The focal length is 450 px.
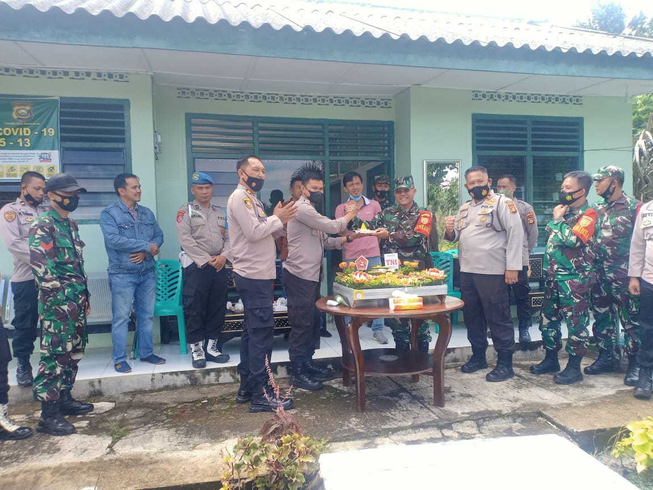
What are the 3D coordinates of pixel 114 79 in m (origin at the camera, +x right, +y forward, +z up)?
(-2.42, 5.19, 1.89)

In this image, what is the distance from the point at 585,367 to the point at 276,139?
4.54 meters

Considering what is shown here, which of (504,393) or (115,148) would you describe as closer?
(504,393)

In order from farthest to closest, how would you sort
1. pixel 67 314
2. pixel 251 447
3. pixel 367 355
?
pixel 367 355 > pixel 67 314 > pixel 251 447

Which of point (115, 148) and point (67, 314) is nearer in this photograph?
point (67, 314)

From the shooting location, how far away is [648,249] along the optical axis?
3812 mm

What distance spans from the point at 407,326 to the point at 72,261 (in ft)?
10.4

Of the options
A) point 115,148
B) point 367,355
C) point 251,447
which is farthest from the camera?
point 115,148

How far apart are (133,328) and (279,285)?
1752 millimetres

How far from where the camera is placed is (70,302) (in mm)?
3568

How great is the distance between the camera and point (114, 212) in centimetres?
455

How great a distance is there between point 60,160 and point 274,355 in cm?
324

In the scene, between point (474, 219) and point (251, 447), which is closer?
point (251, 447)

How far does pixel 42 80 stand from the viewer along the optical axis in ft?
16.6

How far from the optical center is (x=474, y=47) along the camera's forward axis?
5.03m

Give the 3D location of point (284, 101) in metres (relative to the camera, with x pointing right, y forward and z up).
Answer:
(-0.57, 6.17, 1.95)

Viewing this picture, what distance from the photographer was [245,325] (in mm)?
3752

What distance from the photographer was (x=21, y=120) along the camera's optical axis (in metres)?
4.98

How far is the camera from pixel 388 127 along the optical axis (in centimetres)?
657

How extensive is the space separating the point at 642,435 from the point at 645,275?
7.15 feet

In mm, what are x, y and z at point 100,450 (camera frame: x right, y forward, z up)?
(-1581, 3174, -1434)

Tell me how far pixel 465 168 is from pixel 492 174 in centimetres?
52

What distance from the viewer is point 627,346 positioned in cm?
435
